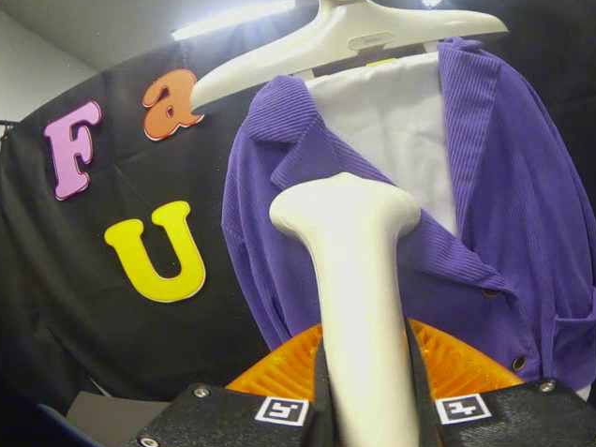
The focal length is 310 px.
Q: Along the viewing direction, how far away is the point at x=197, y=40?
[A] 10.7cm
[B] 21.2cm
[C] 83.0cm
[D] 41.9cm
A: [C]
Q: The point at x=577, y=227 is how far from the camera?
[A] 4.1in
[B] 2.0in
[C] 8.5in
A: [C]
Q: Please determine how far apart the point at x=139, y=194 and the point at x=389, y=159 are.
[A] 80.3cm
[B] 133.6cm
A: [A]
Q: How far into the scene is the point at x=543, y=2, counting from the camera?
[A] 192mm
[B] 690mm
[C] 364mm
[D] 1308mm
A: [C]
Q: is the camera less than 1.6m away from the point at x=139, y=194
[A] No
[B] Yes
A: [B]
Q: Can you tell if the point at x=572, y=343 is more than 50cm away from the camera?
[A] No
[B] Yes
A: [A]
